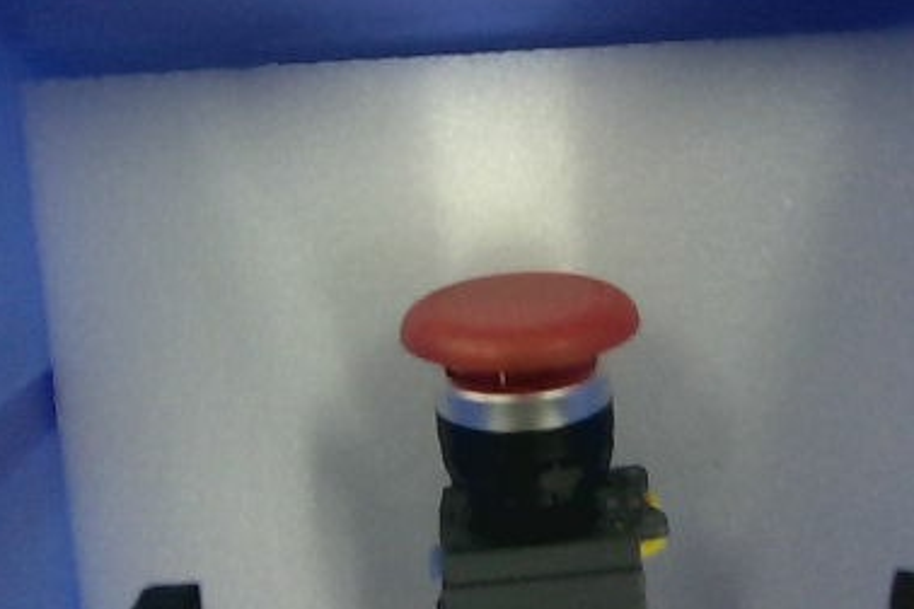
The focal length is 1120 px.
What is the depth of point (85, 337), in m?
0.21
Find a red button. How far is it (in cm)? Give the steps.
Location: (525, 329)
Endpoints: (402, 331), (634, 331)
Apparent size = 634 − 402 = 232 px
Physical size ≈ 4.0 cm
Distance = focal length × physical size ÷ apparent size = 1120 × 4.0 ÷ 232 = 19.3 cm
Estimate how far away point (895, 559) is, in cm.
21.7
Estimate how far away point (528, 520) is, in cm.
18.4
